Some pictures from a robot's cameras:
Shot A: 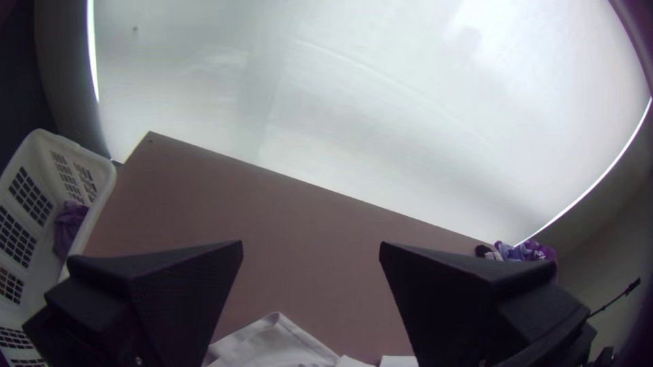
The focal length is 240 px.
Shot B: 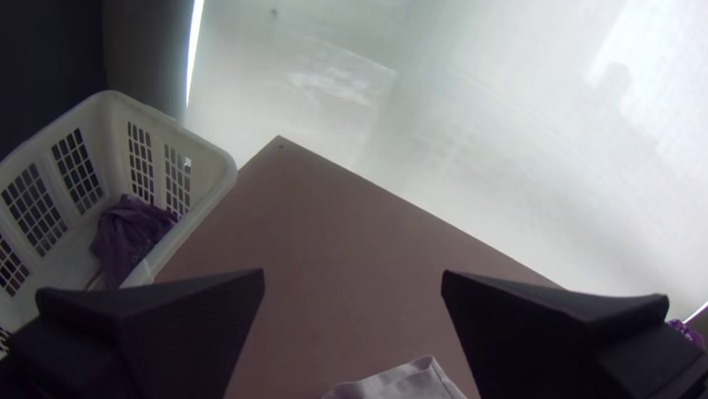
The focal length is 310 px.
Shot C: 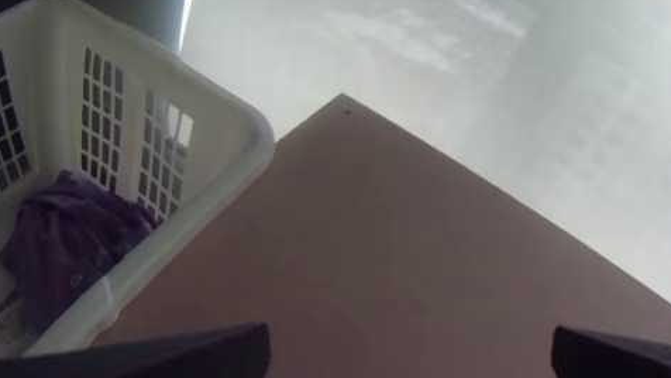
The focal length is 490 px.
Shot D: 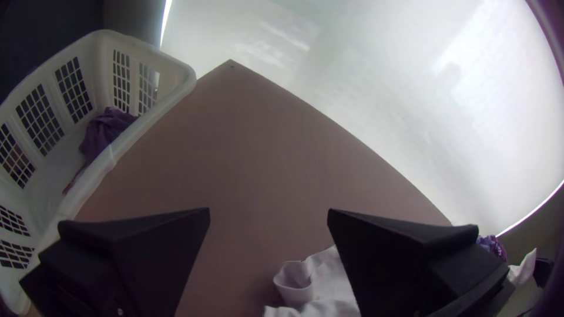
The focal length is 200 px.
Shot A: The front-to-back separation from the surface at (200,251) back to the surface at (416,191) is 22.0 in.
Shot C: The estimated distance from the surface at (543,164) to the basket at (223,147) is 15.4 in.
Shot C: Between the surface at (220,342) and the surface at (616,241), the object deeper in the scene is the surface at (616,241).
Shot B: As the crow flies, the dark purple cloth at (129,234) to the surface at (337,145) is 19.2 in.
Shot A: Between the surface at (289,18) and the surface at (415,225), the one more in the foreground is the surface at (289,18).
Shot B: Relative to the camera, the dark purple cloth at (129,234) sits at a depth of 19.4 in.
